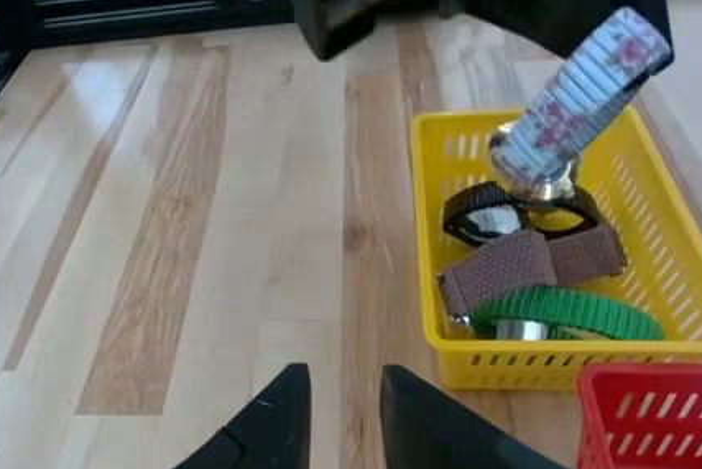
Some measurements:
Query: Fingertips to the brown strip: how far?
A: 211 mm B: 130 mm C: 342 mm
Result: B
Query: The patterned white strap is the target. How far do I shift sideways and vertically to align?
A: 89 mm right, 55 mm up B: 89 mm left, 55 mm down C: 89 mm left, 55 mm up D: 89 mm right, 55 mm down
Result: A
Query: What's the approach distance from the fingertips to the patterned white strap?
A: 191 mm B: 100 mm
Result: B
